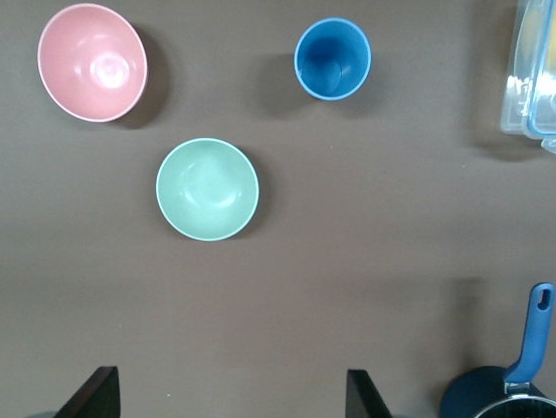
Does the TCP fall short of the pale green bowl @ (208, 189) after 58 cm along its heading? nope
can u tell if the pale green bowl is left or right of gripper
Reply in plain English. Easy: left.
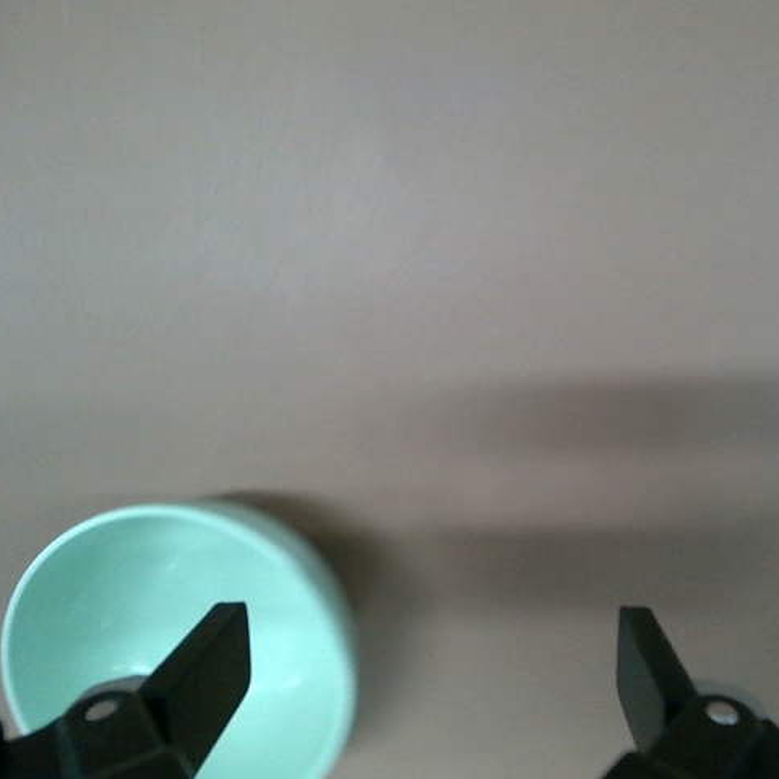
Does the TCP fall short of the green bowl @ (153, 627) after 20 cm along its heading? nope
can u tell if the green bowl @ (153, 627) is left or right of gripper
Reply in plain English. Easy: left.
